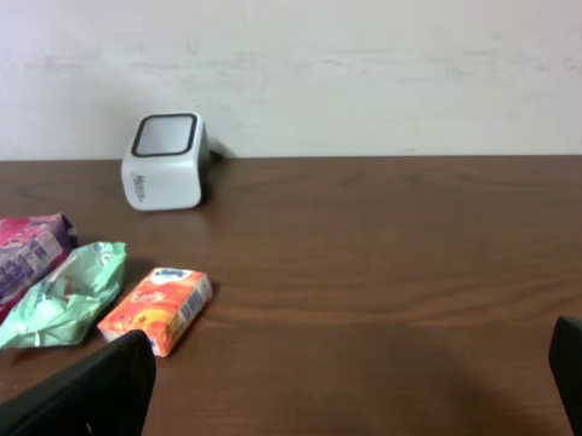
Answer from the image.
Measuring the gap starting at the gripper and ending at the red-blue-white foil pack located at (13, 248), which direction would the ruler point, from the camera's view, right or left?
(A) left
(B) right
A
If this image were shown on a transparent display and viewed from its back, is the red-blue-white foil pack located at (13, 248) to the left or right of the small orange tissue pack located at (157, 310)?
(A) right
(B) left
A
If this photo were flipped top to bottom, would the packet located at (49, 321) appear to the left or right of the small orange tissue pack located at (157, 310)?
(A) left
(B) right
A
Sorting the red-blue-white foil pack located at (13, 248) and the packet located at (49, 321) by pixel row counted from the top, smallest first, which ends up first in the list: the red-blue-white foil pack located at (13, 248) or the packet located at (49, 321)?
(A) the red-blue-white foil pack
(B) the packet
A
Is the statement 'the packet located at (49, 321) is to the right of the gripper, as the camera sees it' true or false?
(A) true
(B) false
B
